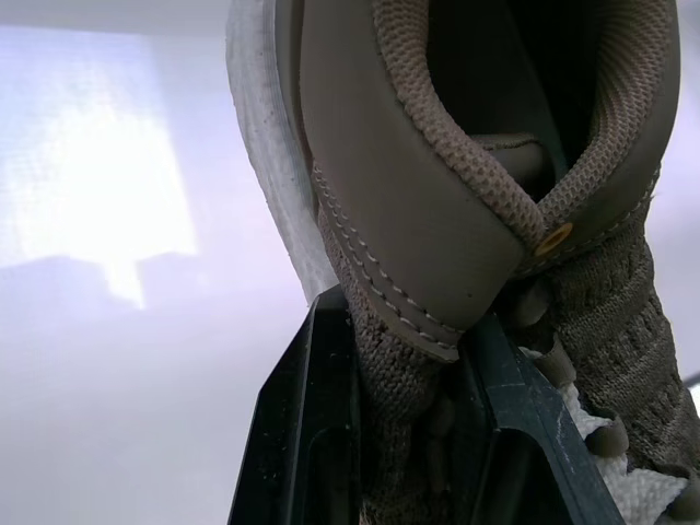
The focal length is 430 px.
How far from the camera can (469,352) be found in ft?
0.21

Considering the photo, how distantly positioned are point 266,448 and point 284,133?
0.07 m

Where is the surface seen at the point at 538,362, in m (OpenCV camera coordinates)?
(0.034, 0.018, 0.077)

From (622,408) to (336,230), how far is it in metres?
0.07

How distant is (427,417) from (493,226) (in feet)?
0.11

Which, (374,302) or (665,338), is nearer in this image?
(374,302)

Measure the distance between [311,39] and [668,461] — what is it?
0.344 feet

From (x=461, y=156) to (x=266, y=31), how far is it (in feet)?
0.24

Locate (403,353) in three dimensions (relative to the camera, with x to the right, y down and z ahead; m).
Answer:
(0.008, 0.014, 0.063)

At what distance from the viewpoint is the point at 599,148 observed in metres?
0.06

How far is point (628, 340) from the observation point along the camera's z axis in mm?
83

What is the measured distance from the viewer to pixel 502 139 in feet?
0.24

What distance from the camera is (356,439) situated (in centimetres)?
5.8

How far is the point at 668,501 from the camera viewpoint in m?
0.08

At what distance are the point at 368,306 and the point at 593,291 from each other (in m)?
0.04

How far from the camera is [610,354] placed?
8.2 cm

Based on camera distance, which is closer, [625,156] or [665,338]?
[625,156]

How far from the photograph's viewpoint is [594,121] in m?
0.07

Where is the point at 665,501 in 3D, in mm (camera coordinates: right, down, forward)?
(59, 46, 80)

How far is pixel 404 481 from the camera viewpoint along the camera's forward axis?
7.3 centimetres
